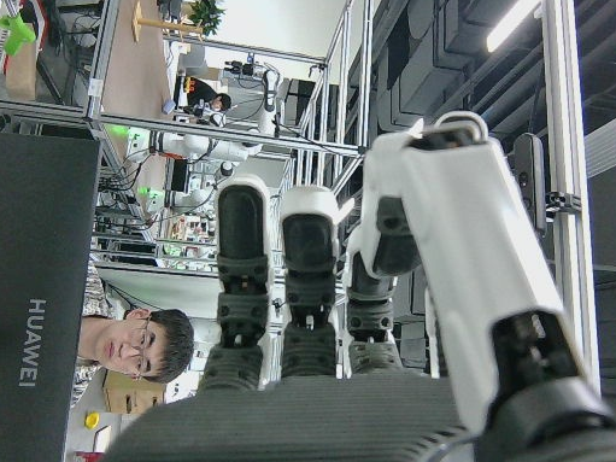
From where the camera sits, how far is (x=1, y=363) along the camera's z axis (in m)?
0.691

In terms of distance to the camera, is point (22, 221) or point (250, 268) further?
point (22, 221)

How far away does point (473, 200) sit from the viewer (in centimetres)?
12.2

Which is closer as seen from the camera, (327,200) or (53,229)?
(327,200)

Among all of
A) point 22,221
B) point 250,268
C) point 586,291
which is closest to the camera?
point 250,268

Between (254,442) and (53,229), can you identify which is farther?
(53,229)

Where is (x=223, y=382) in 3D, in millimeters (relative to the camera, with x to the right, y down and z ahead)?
(-27, 49, 179)

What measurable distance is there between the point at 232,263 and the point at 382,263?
0.050 meters

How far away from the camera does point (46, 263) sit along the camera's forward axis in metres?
0.715

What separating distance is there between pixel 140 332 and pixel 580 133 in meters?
1.128

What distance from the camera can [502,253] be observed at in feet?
0.372

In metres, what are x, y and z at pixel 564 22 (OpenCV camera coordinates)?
(0.312, -0.254, 0.671)

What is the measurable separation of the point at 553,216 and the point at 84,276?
57.0 cm

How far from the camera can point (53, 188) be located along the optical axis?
73.1cm

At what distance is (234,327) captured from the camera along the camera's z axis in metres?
0.189

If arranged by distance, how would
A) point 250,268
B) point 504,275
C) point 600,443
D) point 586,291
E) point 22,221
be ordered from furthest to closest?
point 22,221 → point 586,291 → point 250,268 → point 504,275 → point 600,443

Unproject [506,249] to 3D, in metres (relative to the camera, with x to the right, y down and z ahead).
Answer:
(0.041, 0.004, 0.114)

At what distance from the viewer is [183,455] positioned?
0.115 metres

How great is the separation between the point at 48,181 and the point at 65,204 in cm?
3.7

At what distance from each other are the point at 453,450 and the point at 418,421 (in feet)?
0.044

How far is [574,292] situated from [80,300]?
0.580m

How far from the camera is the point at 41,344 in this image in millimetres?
700

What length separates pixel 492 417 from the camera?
0.338 ft
